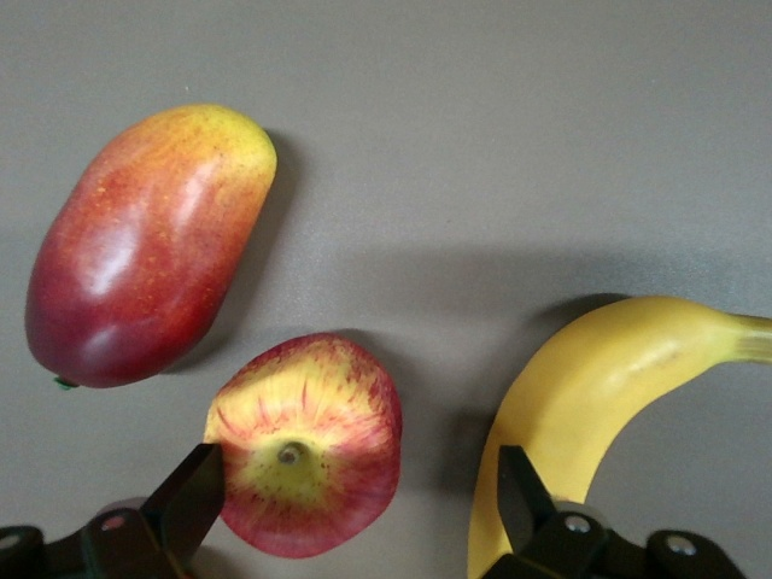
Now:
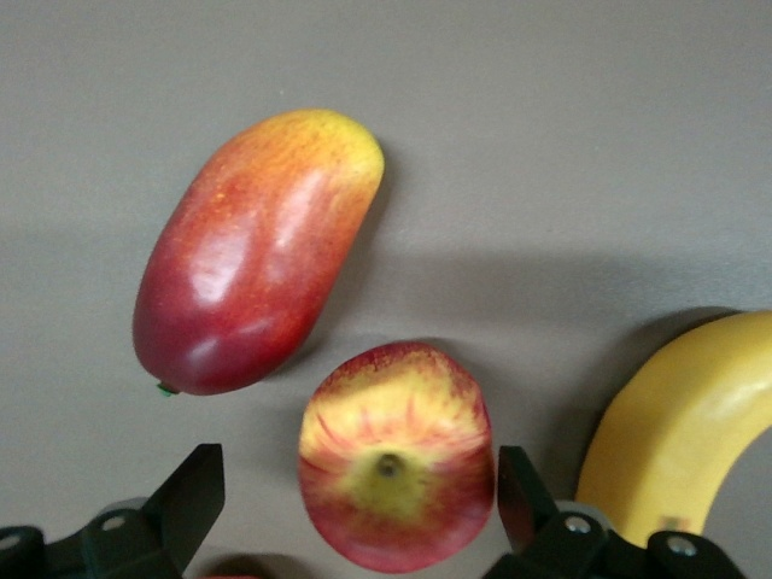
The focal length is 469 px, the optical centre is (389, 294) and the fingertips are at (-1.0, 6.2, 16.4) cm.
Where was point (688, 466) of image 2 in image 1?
[566, 446]
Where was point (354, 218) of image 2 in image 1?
[243, 211]
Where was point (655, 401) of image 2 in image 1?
[540, 386]
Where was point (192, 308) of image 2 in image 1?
[75, 300]
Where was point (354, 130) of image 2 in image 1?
[239, 125]
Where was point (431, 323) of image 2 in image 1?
[338, 315]
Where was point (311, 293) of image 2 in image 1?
[200, 285]
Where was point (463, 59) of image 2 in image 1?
[363, 55]
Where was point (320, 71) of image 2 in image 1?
[223, 67]
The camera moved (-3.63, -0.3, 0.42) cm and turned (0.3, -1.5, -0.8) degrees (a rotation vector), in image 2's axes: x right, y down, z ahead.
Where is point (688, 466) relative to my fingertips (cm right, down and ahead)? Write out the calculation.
Match in image 1: (566, 446)
Lens distortion: small
Corrected for the turn = (566, 446) rotated by (-0.3, 1.5, 0.8) degrees = (578, 453)
Parallax in x = 578 − 688 = -110 px
Pixels from centre = 578 − 389 = 189 px
Depth = (focal length × move right − pixels from centre × move ahead) ÷ parallax = (469 × (-3.63) − 189 × 0.42) ÷ (-110) = (-1702.47 − 79.38) ÷ (-110) = -1781.85 ÷ (-110) = 16.2 cm
Right of the camera = (x − centre x) × depth ÷ focal length = (688 − 389) × 16.2 ÷ 469 = 10.3 cm
Down from the camera = (y − centre y) × depth ÷ focal length = (466 − 294) × 16.2 ÷ 469 = 5.9 cm
From the fingertips = (right, down, depth) − fingertips = (10.3, 5.9, 16.2) − (-1.0, 6.2, 16.4) = (11.3, -0.3, -0.2) cm
Is that point where the fingertips would close? no
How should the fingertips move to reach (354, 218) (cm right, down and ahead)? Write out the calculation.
Match in image 1: (243, 211)
Lens distortion: small
Corrected for the turn = (243, 211) rotated by (-0.3, 1.5, 0.8) degrees = (258, 212)
Parallax in x = 258 − 354 = -96 px
Pixels from centre = 258 − 389 = -131 px
Depth = (focal length × move right − pixels from centre × move ahead) ÷ parallax = (469 × (-3.63) − (-131) × 0.42) ÷ (-96) = (-1702.47 − (-55.02)) ÷ (-96) = -1647.45 ÷ (-96) = 17.2 cm
Right of the camera = (x − centre x) × depth ÷ focal length = (354 − 389) × 17.2 ÷ 469 = -1.3 cm
Down from the camera = (y − centre y) × depth ÷ focal length = (218 − 294) × 17.2 ÷ 469 = -2.8 cm
From the fingertips = (right, down, depth) − fingertips = (-1.3, -2.8, 17.2) − (-1.0, 6.2, 16.4) = (-0.3, -9.0, 0.8) cm
Is that point where the fingertips would close? no
